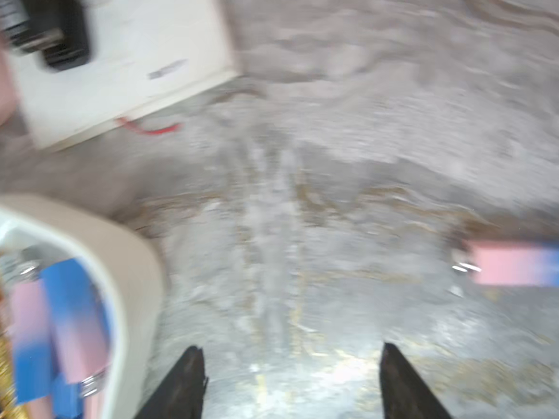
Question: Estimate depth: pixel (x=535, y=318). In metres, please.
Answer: ~0.195 metres

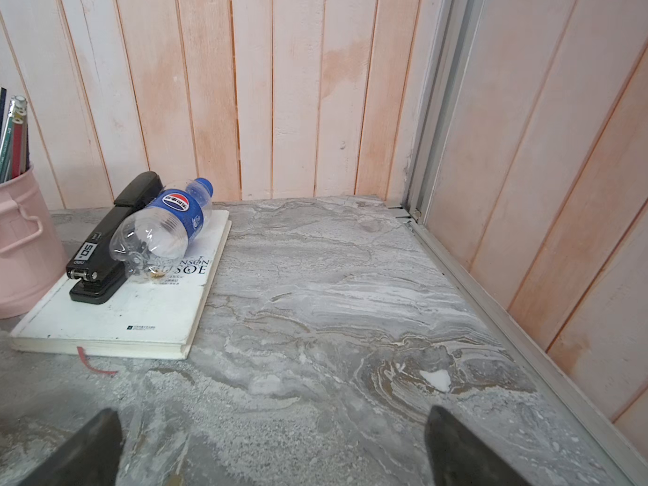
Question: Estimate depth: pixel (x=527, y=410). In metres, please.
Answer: ~0.248 metres

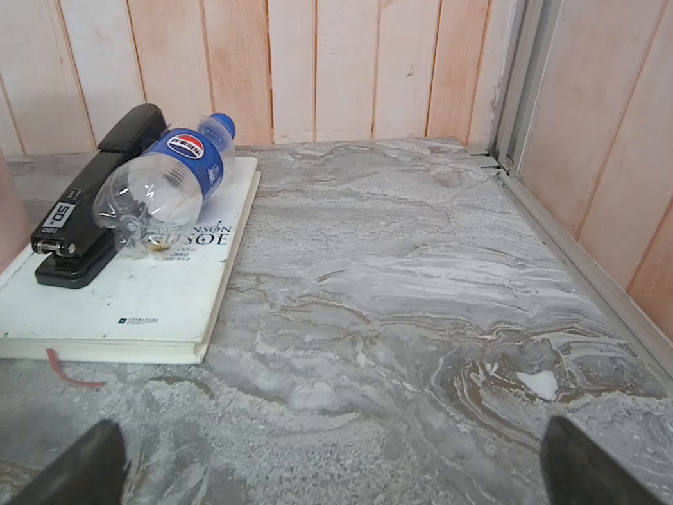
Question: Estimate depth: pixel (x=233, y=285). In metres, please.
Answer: ~0.320 metres

